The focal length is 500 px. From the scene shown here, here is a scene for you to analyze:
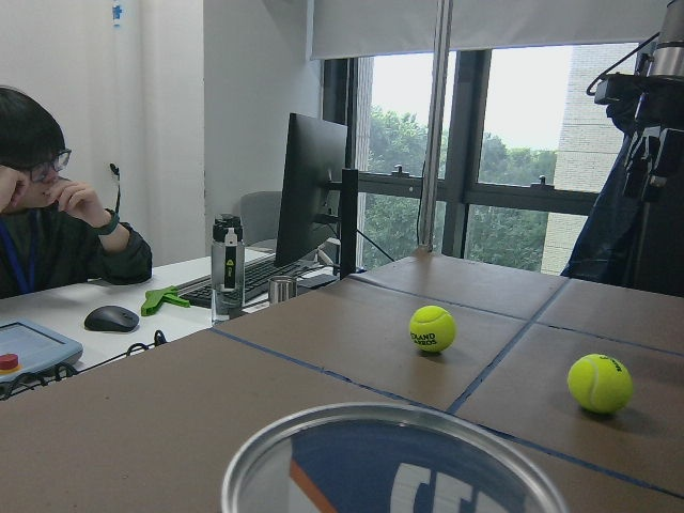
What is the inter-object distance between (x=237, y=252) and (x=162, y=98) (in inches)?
65.26

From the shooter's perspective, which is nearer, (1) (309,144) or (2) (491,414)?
(2) (491,414)

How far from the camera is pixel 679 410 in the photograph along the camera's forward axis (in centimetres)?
59.8

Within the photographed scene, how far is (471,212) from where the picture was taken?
2827 mm

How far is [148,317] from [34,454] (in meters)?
0.656

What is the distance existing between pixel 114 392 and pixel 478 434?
0.410 metres

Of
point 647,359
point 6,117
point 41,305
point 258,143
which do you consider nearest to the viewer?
point 647,359

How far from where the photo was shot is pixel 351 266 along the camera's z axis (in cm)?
127.9

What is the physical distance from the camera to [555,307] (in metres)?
0.978

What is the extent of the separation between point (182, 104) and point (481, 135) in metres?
1.556

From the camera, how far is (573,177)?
2.541 meters

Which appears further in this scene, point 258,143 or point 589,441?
point 258,143

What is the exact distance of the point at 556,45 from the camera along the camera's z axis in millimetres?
2242

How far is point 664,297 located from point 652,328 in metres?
0.253

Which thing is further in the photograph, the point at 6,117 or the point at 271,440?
the point at 6,117

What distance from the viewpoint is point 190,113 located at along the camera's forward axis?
7.548 feet

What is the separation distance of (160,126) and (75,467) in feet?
7.299

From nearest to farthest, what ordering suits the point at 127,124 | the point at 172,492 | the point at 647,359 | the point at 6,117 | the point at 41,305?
1. the point at 172,492
2. the point at 647,359
3. the point at 6,117
4. the point at 41,305
5. the point at 127,124

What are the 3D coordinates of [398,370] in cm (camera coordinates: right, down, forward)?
(7.5, 14.9, 66.9)

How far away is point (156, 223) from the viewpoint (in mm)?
2553

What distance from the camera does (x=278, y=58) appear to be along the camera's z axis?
2636 millimetres

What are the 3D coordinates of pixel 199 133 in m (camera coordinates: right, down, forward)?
(-0.661, -0.584, 2.296)

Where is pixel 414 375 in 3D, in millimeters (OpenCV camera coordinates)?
(95, 154, 657)
